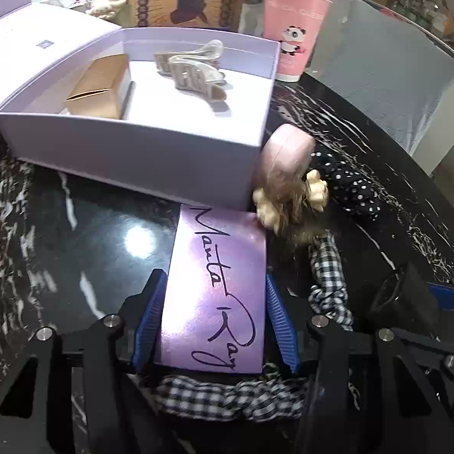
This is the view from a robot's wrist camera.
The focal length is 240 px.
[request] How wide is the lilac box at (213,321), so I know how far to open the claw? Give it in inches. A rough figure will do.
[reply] 2 in.
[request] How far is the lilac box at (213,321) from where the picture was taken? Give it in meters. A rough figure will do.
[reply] 0.10 m.
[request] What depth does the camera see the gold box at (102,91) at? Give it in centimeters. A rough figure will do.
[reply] 16 cm.
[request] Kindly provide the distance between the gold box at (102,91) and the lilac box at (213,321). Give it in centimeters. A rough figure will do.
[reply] 18 cm.
